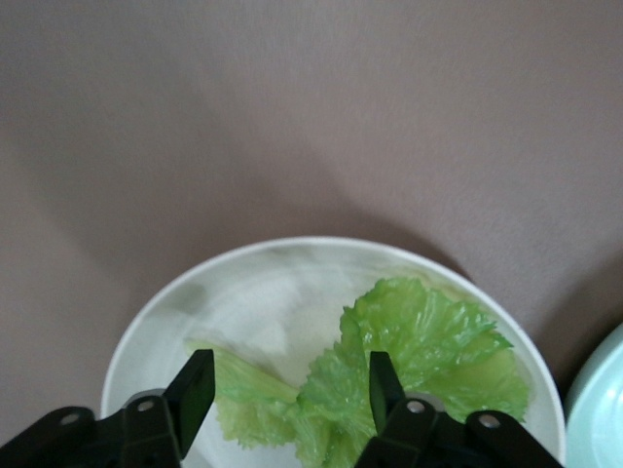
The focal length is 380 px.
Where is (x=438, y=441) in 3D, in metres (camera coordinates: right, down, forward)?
(0.034, 0.056, 0.103)

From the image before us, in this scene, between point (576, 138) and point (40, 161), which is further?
point (40, 161)

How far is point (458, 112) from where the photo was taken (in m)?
0.169

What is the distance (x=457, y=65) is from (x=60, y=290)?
0.767 ft

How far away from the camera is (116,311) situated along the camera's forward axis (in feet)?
0.686

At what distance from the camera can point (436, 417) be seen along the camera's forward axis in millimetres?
109

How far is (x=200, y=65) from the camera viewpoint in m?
0.173

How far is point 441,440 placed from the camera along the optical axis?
0.340 feet

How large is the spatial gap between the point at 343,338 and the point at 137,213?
0.122 m

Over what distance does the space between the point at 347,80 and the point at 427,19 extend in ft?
0.138

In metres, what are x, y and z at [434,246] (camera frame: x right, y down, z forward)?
(0.059, 0.004, 0.184)

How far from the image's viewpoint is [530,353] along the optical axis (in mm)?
161

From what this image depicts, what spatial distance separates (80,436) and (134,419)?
0.013 metres

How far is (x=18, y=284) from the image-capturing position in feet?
0.690

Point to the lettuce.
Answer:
(409, 362)

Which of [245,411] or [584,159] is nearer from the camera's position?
[584,159]

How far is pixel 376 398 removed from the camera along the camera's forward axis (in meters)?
0.141

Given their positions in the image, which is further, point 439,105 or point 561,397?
point 561,397
